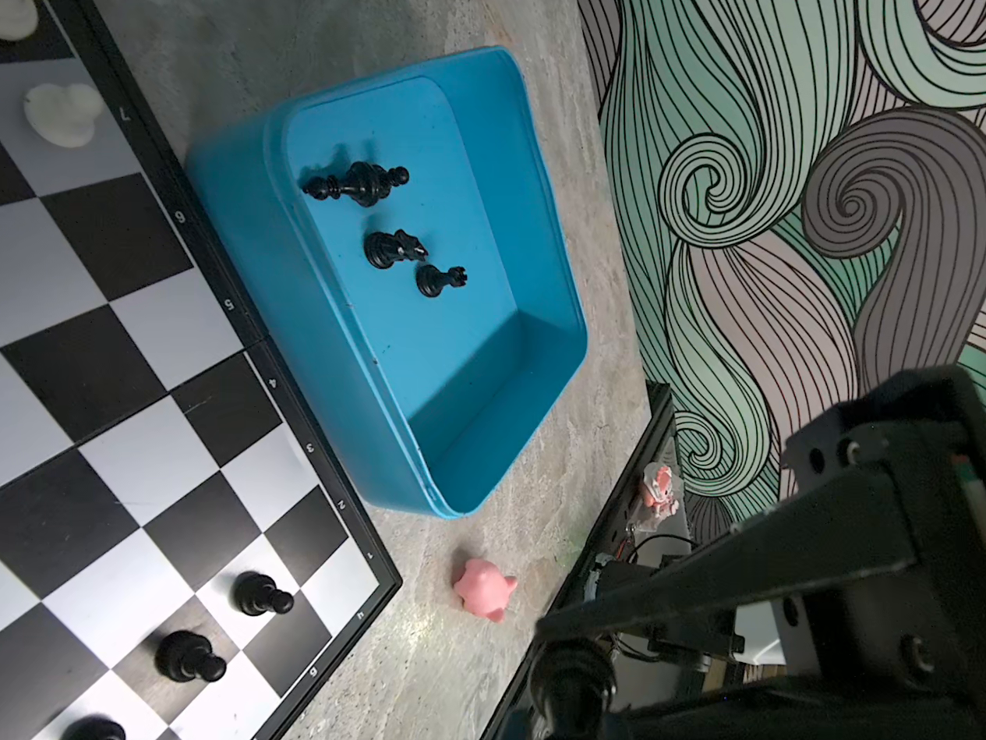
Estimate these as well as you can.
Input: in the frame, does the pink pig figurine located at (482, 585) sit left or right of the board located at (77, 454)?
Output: Right
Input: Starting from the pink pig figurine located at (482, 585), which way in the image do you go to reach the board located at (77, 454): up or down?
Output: Up
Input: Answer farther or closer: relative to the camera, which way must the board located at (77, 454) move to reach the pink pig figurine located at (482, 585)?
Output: Farther
